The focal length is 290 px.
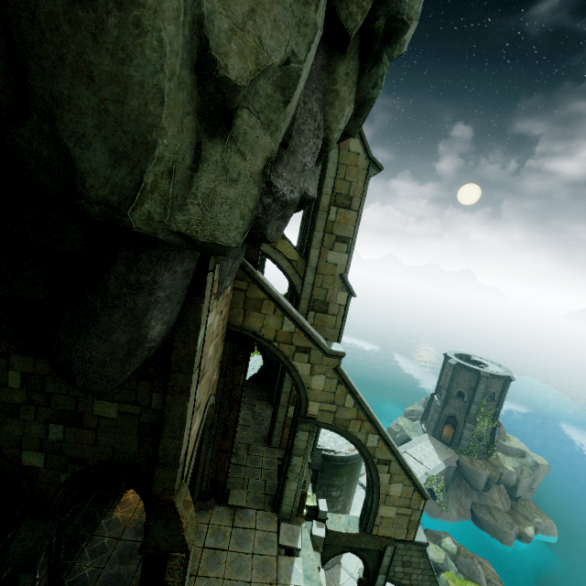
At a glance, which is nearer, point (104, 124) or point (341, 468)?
point (104, 124)

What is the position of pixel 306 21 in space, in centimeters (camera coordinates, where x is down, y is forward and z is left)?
(-449, 484, -22)

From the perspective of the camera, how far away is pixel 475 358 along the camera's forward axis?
3697cm

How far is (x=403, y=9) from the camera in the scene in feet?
21.6

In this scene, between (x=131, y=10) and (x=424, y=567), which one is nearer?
(x=131, y=10)

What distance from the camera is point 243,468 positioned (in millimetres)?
14438

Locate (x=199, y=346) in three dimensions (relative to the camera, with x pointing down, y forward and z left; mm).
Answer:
(1261, 6898, 2210)

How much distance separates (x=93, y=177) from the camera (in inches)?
164

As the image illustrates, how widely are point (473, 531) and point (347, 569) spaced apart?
20451 millimetres

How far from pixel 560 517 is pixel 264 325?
64.3m

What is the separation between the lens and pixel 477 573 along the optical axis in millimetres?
23375

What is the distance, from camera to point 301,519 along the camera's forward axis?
12.6 m

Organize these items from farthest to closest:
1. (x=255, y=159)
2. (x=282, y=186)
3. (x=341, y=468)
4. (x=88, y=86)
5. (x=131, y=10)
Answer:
(x=341, y=468) → (x=282, y=186) → (x=255, y=159) → (x=88, y=86) → (x=131, y=10)

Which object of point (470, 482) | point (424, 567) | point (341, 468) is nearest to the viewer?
point (424, 567)

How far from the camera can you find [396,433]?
37.7 meters

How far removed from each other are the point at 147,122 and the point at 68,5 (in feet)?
4.20

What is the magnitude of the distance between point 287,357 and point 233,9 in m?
9.50

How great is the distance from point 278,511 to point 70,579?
22.9 ft

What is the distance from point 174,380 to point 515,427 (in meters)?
92.1

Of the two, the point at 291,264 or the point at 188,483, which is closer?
the point at 188,483

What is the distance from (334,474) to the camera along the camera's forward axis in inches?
677

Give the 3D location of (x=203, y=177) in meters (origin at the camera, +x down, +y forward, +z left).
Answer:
(-1.87, 4.74, 1.44)

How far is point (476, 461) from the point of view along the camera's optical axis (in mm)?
31641
